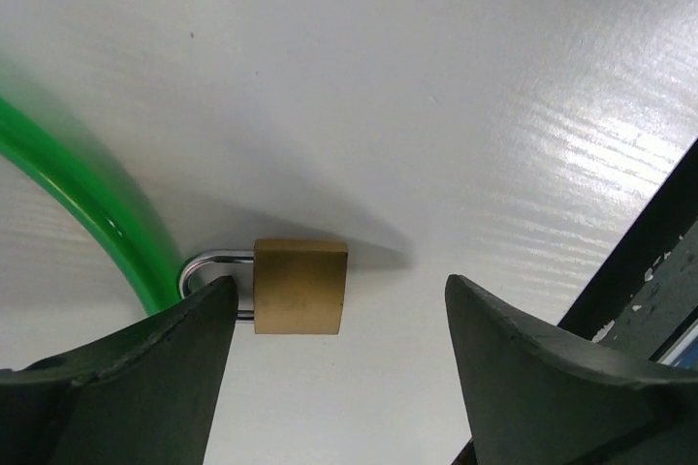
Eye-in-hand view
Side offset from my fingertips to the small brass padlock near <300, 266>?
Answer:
left: 0.014 m
